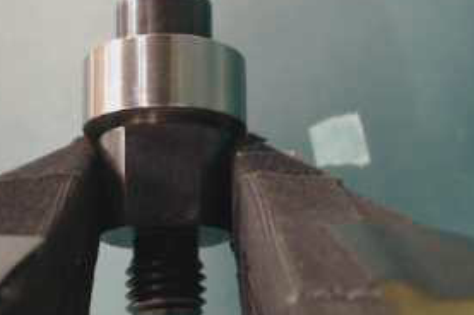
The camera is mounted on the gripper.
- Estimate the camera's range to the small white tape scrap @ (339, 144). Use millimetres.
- About 231 millimeters.
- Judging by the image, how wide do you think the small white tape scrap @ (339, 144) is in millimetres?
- About 11 millimeters.
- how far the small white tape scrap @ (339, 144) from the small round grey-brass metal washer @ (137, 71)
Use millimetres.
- About 86 millimeters.
